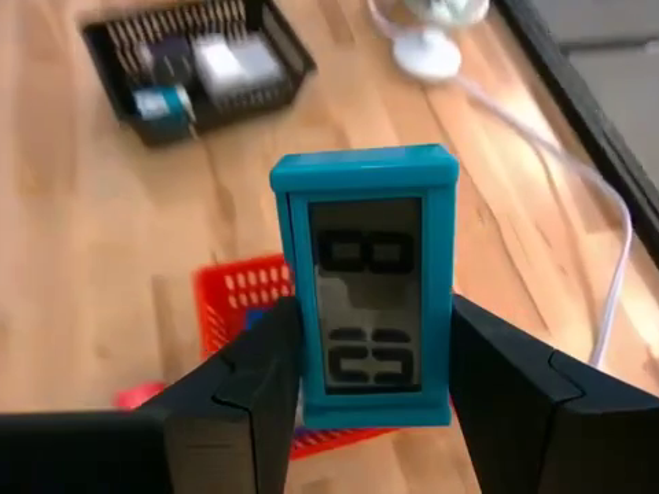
**Question:** In this image, is the teal block located at (365,283) over 12 cm away from the camera? Write 1 for yes and 0 for no.
**Answer:** 0

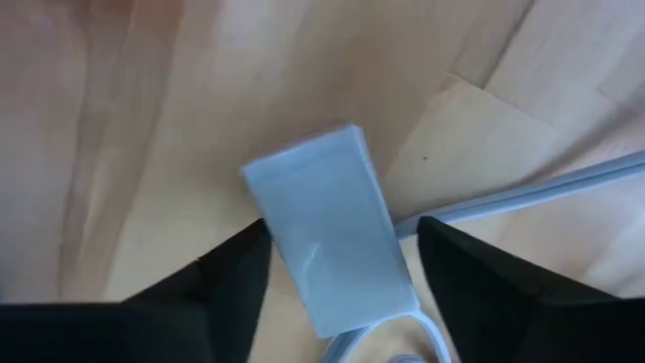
**Question:** In this image, is the spot at pixel (343,199) over 20 cm away from the camera? Write 1 for yes and 0 for no.
**Answer:** 0

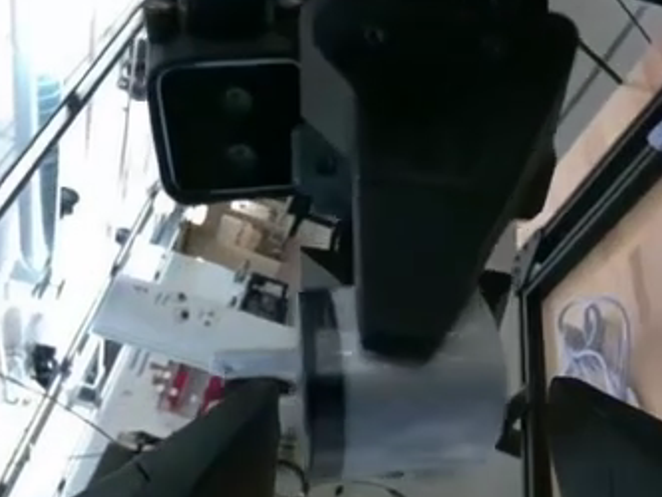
**Question:** In this image, is the spot at pixel (657,488) over 10 cm away from the camera? Write 1 for yes and 0 for no.
**Answer:** 0

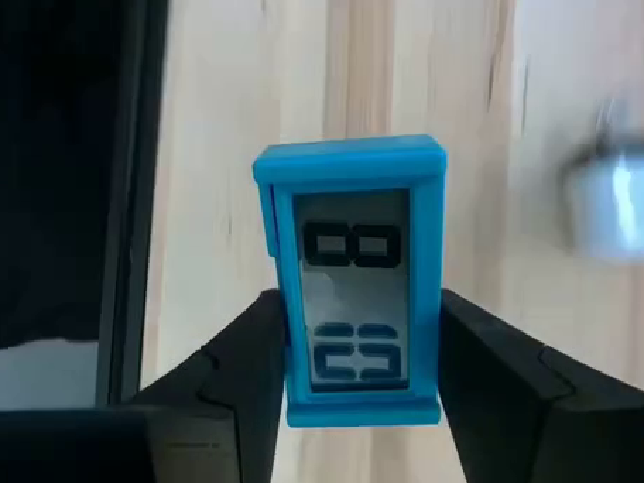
**Question:** In this image, is the blue block located at (348,304) over 5 cm away from the camera? Write 1 for yes and 0 for no.
**Answer:** 1

